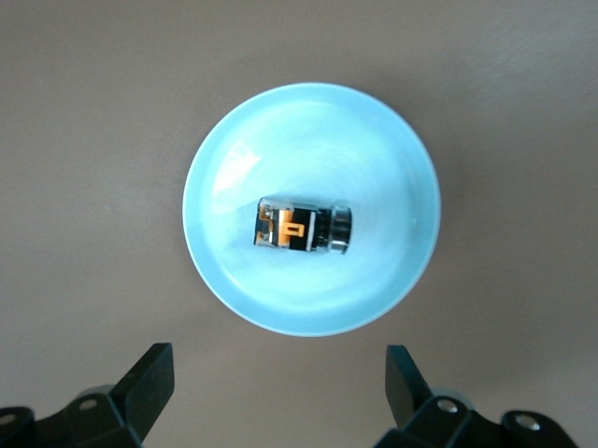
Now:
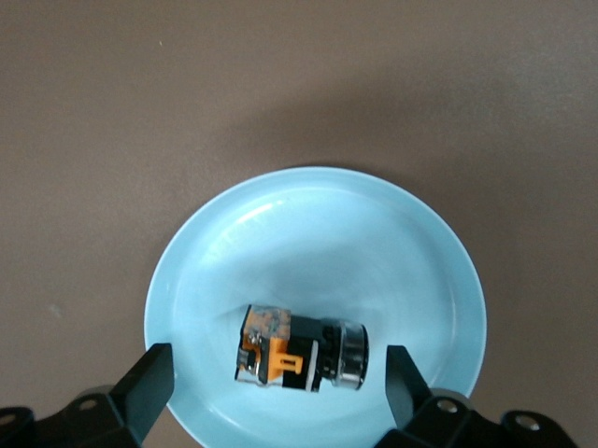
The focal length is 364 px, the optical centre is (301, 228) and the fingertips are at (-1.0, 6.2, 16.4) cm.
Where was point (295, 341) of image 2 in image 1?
[298, 212]
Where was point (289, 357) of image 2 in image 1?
[294, 224]
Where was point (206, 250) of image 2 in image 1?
[227, 155]
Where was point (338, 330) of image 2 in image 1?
[330, 211]
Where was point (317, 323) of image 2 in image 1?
[313, 206]
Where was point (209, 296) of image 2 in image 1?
[230, 193]
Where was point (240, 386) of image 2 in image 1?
[258, 250]
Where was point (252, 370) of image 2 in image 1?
[267, 236]
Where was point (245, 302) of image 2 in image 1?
[258, 197]
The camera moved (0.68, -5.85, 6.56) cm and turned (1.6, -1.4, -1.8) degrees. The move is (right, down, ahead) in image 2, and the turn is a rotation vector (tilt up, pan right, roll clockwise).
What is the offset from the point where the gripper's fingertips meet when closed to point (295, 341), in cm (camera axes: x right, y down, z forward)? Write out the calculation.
Match in image 1: (298, 212)
Lens distortion: small
Without the rotation = (298, 212) rotated by (-1.6, 1.4, 1.8) degrees = (307, 222)
Disparity in y = 222 - 341 = -119 px
Pixels from centre = 222 - 228 = -6 px
Depth = (focal length * move down - pixels from centre * move ahead) / disparity = (364 * (-5.85) - (-6) * 6.56) / (-119) = (-2129.4 - (-39.36)) / (-119) = -2090.04 / (-119) = 17.6 cm
Right of the camera = (x - centre x) * depth / focal length = (295 - 301) * 17.6 / 364 = -0.3 cm
Down from the camera = (y - centre y) * depth / focal length = (341 - 228) * 17.6 / 364 = 5.5 cm
From the fingertips = (right, down, depth) - fingertips = (-0.3, 5.5, 17.6) - (-1.0, 6.2, 16.4) = (0.7, -0.7, 1.2) cm
Between the fingers? maybe
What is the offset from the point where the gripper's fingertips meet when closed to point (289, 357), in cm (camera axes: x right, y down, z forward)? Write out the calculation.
Match in image 1: (294, 224)
Lens distortion: small
Without the rotation = (294, 224) rotated by (-1.6, 1.4, 1.8) degrees = (303, 234)
Disparity in y = 234 - 357 = -123 px
Pixels from centre = 234 - 228 = 6 px
Depth = (focal length * move down - pixels from centre * move ahead) / disparity = (364 * (-5.85) - 6 * 6.56) / (-123) = (-2129.4 - 39.36) / (-123) = -2168.76 / (-123) = 17.6 cm
Right of the camera = (x - centre x) * depth / focal length = (289 - 301) * 17.6 / 364 = -0.6 cm
Down from the camera = (y - centre y) * depth / focal length = (357 - 228) * 17.6 / 364 = 6.2 cm
From the fingertips = (right, down, depth) - fingertips = (-0.6, 6.2, 17.6) - (-1.0, 6.2, 16.4) = (0.4, 0.0, 1.2) cm
Between the fingers? maybe
